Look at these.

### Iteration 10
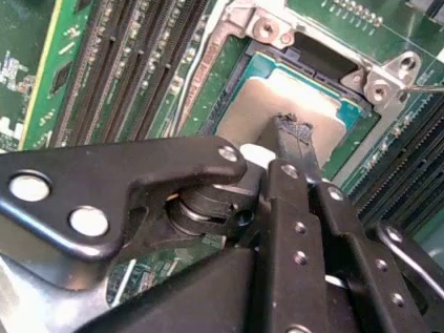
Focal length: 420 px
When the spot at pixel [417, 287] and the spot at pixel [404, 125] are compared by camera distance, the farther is the spot at pixel [404, 125].
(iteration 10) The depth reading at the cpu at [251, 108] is 150 millimetres.

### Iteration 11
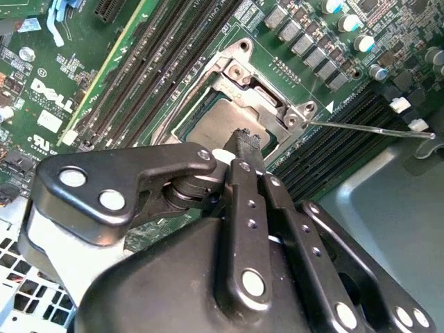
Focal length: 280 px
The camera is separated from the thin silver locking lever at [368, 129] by 132 millimetres.
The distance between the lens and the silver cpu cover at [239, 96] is 160 millimetres.
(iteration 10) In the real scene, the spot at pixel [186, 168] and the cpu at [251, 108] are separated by 60 millimetres, point to point.
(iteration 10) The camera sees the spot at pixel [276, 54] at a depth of 143 millimetres.
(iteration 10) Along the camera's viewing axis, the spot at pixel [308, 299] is 72 millimetres out.
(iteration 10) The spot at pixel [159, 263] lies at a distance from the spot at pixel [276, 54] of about 120 millimetres.
